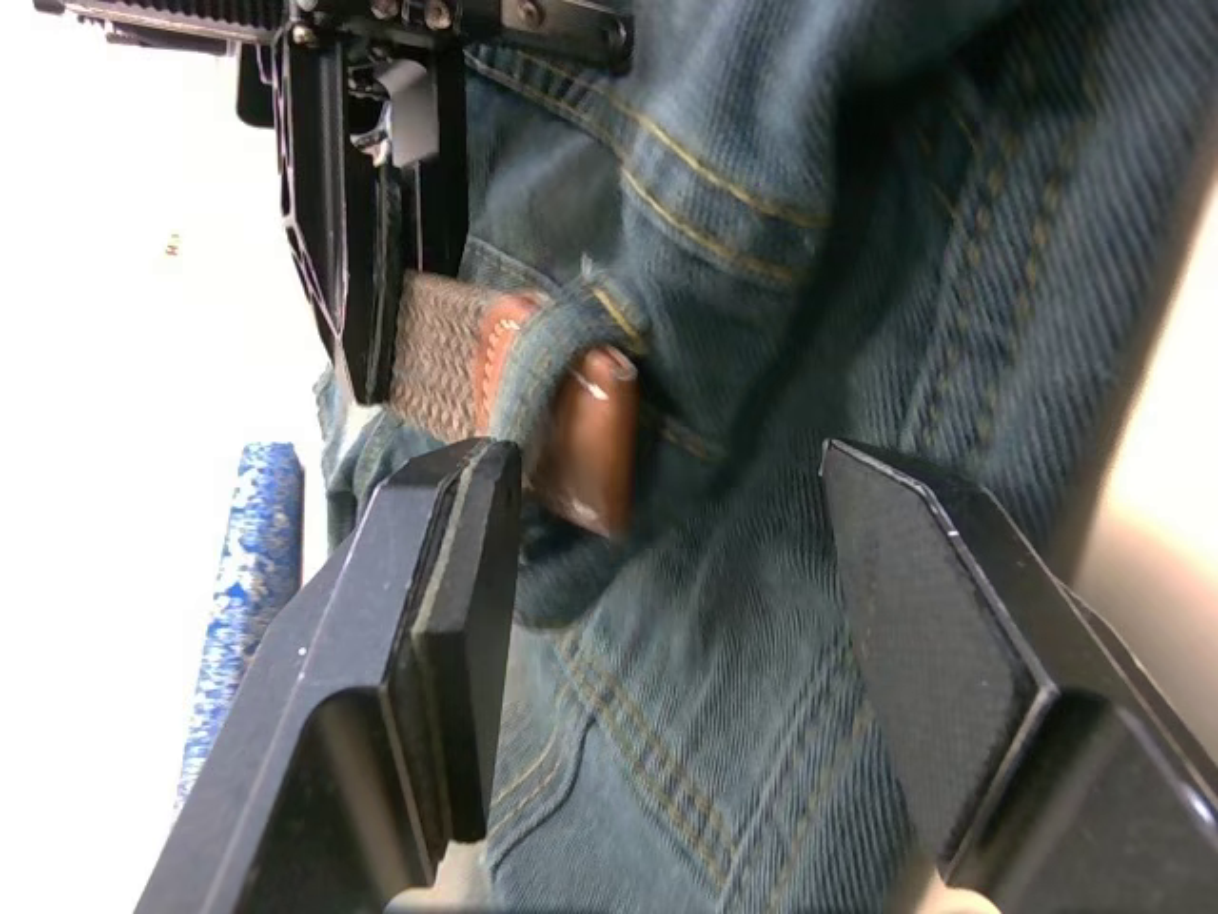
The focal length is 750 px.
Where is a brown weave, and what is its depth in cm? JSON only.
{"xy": [432, 398], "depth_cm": 15.5}
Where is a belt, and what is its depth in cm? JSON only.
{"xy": [459, 332], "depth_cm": 14.5}
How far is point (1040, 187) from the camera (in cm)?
8.4
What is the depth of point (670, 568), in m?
0.130
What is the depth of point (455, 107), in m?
0.167
